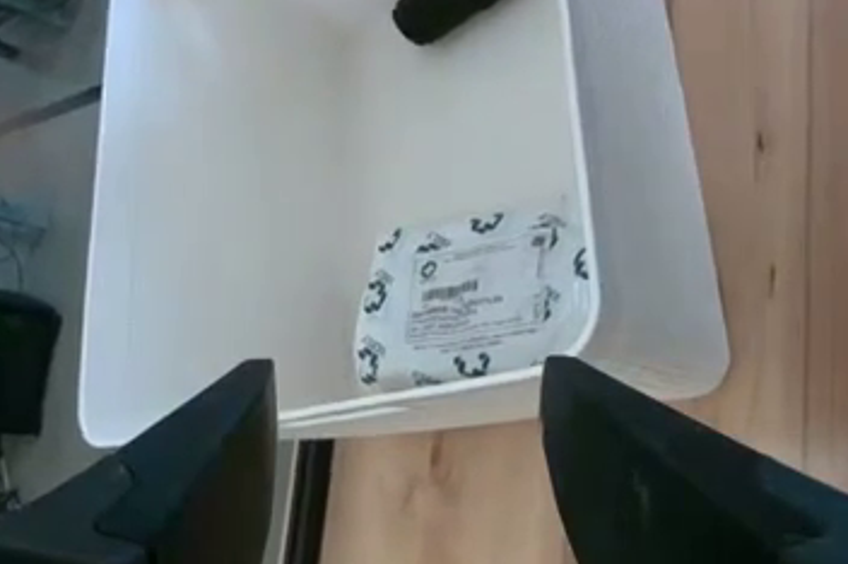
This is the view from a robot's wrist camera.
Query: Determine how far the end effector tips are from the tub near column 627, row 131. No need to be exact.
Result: Approx. 0.25 m
